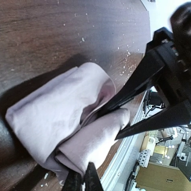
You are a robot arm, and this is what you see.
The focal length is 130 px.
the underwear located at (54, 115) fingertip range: 48 mm
